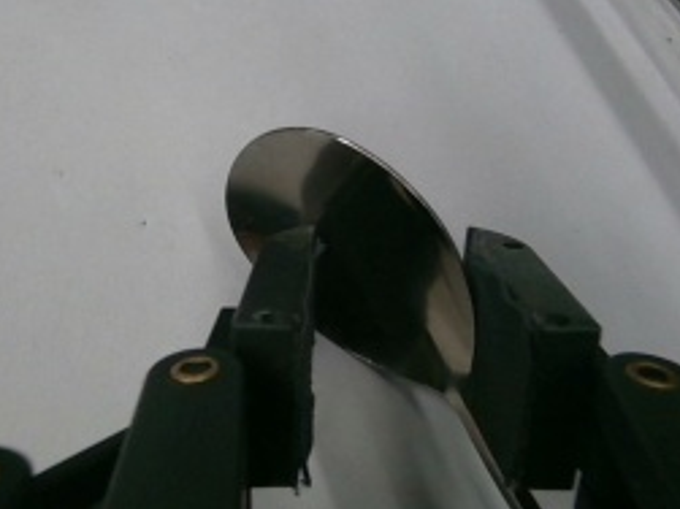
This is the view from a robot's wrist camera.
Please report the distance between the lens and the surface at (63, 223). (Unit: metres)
The depth is 0.12m.
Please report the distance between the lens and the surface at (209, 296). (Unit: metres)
The depth is 0.11m.
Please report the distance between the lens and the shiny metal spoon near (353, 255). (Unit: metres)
The depth is 0.09m.
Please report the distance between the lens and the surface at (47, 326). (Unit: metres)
The depth is 0.11m.
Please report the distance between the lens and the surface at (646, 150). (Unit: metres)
The depth is 0.12m.
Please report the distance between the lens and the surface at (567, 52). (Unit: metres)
The depth is 0.13m.
